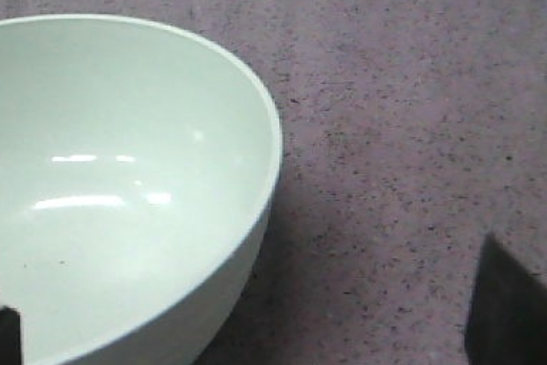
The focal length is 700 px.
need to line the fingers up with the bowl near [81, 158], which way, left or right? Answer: Left.
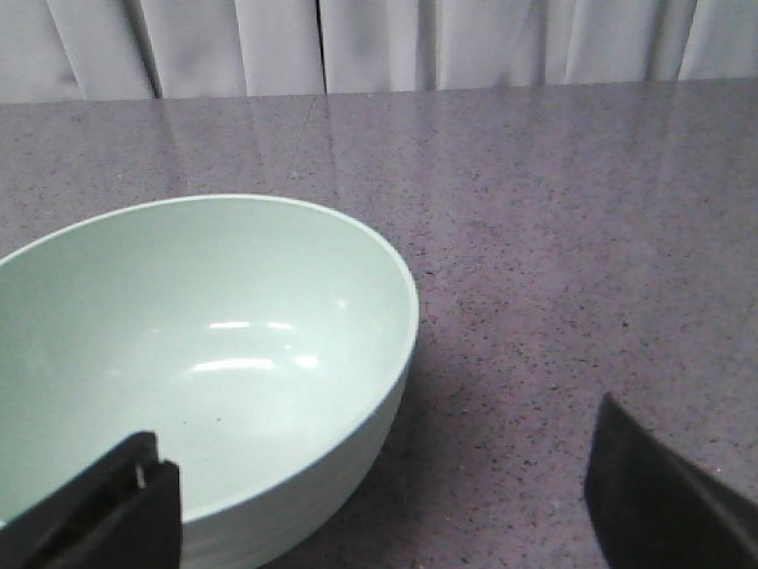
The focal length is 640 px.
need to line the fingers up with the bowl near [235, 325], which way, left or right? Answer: Left.
